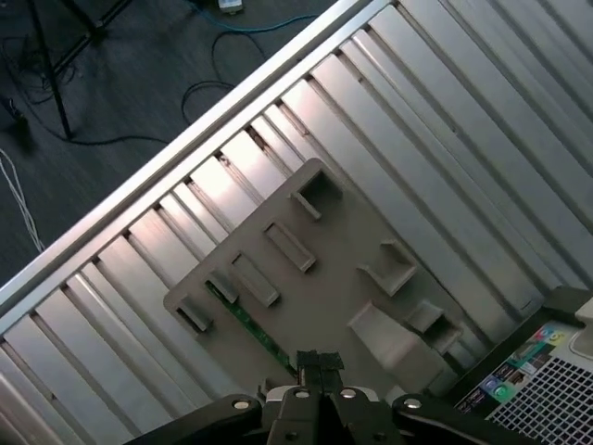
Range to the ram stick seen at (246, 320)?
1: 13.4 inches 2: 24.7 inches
1
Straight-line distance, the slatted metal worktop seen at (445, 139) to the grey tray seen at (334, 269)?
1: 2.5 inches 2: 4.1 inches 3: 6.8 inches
3
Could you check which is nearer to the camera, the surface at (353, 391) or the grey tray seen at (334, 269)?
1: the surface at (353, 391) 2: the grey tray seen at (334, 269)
1
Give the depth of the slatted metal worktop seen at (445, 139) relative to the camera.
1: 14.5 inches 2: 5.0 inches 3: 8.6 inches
1
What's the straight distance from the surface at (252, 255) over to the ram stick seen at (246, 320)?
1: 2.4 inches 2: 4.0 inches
1
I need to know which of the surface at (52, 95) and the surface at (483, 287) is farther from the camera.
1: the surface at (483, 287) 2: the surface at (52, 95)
2
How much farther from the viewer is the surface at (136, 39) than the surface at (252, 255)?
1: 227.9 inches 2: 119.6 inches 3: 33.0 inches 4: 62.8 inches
3
